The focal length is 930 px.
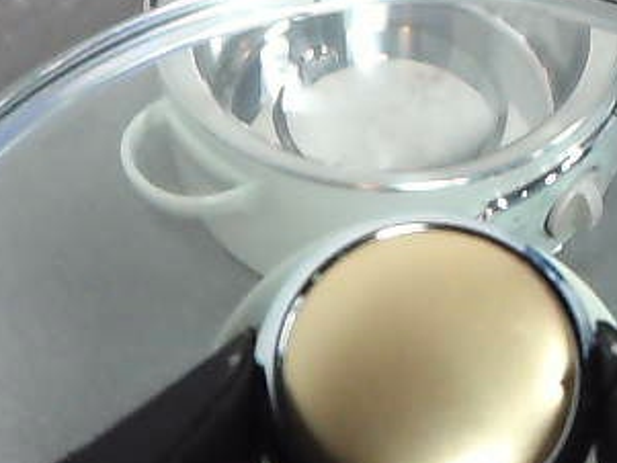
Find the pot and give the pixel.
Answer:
(372, 85)

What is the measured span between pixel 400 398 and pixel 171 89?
33.1 centimetres

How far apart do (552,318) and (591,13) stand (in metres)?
0.107

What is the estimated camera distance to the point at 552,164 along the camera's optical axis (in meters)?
0.422

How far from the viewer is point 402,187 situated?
1.363 feet

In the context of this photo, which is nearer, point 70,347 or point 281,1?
point 281,1

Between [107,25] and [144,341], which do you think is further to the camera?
[107,25]

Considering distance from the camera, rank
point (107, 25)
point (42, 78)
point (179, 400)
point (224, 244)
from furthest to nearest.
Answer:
point (107, 25)
point (224, 244)
point (42, 78)
point (179, 400)

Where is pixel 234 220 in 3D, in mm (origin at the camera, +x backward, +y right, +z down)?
(-465, -36, -6)

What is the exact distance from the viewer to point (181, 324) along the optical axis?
1.707 ft

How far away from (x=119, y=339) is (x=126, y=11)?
0.242 metres

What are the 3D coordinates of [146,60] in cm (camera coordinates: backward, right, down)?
(-20.2, -3.4, -3.7)

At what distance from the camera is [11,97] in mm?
190

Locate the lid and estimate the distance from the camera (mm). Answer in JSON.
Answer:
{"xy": [3, 289], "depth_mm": 540}

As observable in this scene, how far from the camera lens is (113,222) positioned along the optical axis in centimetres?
55.5

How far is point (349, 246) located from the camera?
12.3 centimetres

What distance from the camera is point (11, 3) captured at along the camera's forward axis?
653 mm

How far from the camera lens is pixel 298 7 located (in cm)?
20.4

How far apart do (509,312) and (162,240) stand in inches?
17.50

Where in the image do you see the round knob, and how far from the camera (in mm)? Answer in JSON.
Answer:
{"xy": [425, 371], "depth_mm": 113}
